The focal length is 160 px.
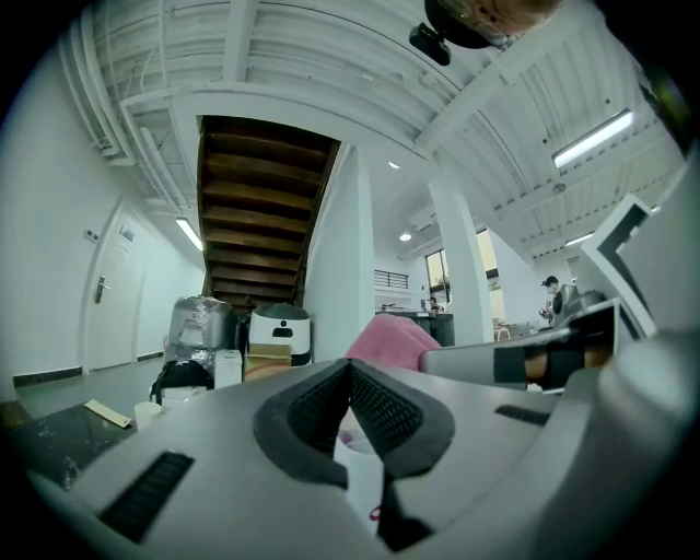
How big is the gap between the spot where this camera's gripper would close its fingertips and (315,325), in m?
1.629

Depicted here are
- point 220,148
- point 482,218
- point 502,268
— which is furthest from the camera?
point 502,268

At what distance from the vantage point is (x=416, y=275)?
7.414 metres

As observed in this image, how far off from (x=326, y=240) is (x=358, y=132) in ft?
3.369

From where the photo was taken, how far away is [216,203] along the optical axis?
1415mm

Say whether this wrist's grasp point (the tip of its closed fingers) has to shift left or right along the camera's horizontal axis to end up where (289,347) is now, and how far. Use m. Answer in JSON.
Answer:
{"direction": "left", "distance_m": 0.442}

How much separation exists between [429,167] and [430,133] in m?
0.325

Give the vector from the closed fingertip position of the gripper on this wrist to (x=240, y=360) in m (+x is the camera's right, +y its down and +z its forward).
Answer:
(-0.688, 0.461, 0.753)

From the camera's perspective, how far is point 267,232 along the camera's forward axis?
5.881ft

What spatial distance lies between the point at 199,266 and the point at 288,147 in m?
4.082

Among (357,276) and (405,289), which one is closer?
(357,276)

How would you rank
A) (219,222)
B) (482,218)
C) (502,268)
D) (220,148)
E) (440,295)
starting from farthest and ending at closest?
(440,295) > (502,268) > (482,218) > (219,222) > (220,148)

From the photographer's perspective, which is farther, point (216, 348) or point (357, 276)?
point (216, 348)

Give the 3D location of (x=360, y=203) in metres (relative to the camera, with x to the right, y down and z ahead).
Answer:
(0.075, -0.487, 1.024)

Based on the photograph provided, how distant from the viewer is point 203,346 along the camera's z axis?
40.04 inches

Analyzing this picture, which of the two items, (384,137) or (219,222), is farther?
(219,222)

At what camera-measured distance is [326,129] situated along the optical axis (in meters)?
1.044

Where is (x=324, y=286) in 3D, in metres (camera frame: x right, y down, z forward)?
(-0.228, 0.071, 1.523)

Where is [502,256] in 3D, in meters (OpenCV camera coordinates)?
(5.240, -0.749, 4.411)

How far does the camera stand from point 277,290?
2.353 meters

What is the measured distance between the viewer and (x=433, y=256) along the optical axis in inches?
284.23

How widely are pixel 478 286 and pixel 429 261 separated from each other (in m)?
7.099

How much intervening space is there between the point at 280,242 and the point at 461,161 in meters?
2.327

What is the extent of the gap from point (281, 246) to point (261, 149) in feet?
3.499

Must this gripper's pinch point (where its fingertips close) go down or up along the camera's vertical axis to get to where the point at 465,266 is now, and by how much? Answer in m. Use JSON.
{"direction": "up", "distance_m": 0.148}

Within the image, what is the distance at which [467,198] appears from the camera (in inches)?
72.45

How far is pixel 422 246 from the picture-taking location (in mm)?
7042
